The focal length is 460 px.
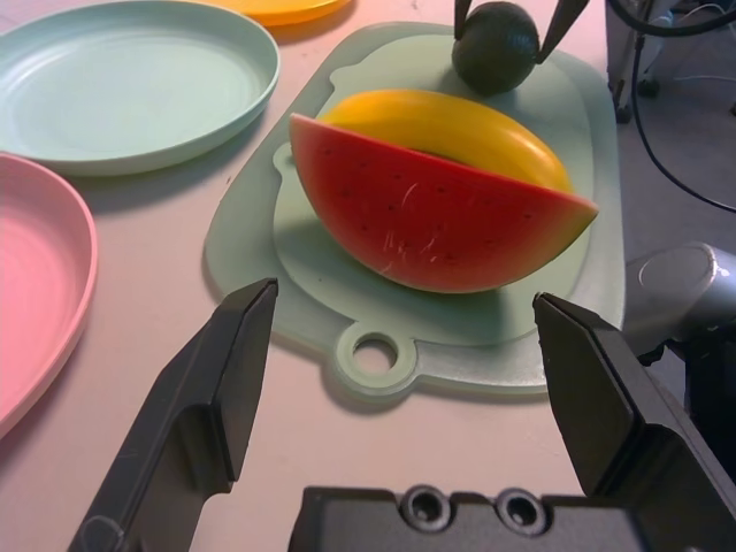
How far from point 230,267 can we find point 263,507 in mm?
103

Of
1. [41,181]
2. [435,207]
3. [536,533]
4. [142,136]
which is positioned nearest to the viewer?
[536,533]

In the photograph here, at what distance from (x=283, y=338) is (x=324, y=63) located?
230mm

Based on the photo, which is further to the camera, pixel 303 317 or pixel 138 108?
pixel 138 108

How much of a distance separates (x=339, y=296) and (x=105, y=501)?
5.46 inches

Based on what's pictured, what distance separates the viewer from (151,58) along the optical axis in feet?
1.020

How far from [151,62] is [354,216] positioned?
22.6 centimetres

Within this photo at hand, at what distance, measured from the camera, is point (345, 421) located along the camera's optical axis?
0.167 metres

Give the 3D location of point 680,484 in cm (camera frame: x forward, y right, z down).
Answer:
(7.3, 5.1, 3.4)

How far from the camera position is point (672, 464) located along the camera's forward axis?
2.96 inches

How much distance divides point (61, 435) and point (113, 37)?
28.9cm

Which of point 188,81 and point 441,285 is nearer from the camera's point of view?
point 441,285

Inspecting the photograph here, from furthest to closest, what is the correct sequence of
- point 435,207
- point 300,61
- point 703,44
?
1. point 703,44
2. point 300,61
3. point 435,207

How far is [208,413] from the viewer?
7.9cm

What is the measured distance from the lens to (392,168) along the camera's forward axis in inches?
6.72

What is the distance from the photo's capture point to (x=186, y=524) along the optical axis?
3.11 inches

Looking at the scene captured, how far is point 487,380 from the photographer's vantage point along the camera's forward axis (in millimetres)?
175

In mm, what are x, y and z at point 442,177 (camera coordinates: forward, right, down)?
(163, 27, -36)

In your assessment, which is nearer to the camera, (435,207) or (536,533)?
(536,533)

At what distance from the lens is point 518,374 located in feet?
0.581

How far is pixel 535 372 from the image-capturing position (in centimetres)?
17.8

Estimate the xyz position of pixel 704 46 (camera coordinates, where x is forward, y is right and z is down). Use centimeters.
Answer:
(197.0, 147.1, -101.7)

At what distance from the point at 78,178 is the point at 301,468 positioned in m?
0.197
